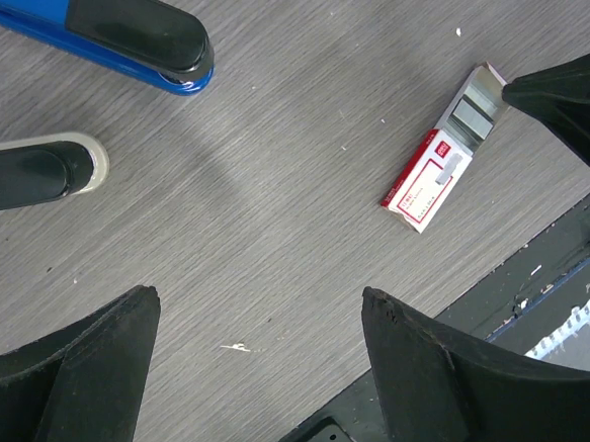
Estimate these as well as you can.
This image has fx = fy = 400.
> Left of the end effector or right of it, where's the blue stapler @ (150, 40)? Tell me briefly.
Should be left.
> Robot self-check: advance 70 mm in gripper direction; still short of the blue stapler @ (150, 40)?
Yes
